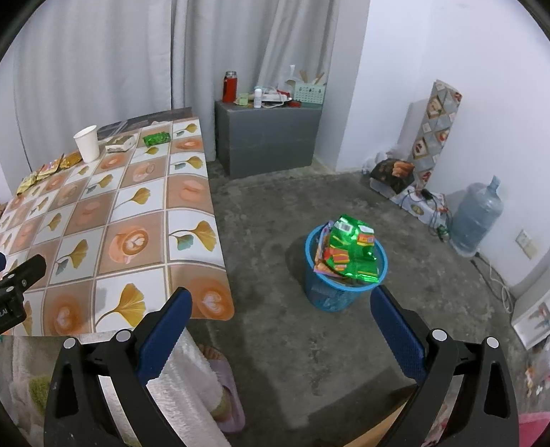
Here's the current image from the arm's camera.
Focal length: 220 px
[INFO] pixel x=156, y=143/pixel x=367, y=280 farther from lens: Pixel x=367, y=280.
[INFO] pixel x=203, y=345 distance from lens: 20.6 inches.
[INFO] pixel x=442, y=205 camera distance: 41.5 inches.
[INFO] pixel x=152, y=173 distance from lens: 14.4 inches.
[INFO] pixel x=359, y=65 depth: 36.3 inches.
